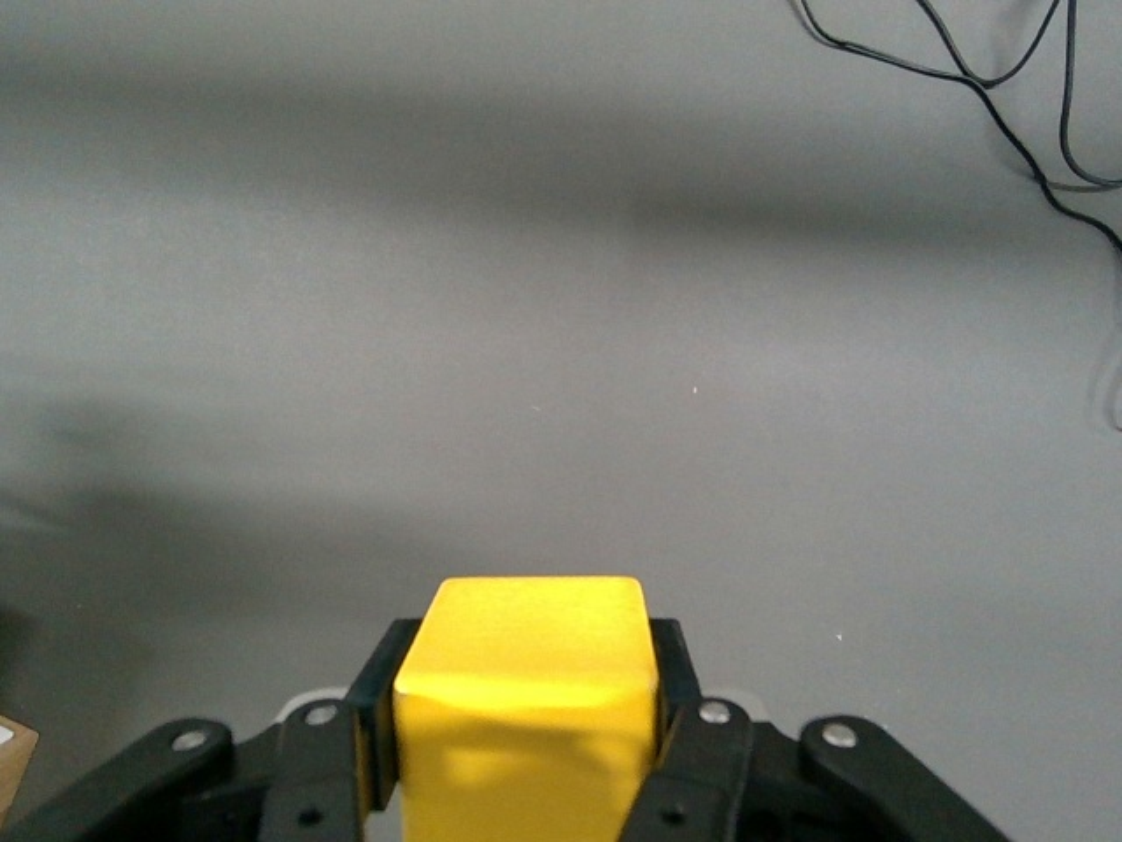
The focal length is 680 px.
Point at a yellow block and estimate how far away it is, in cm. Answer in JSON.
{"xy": [528, 679], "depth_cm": 12.5}
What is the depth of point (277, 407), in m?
0.563
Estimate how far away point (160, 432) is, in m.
0.572
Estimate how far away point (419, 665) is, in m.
0.127
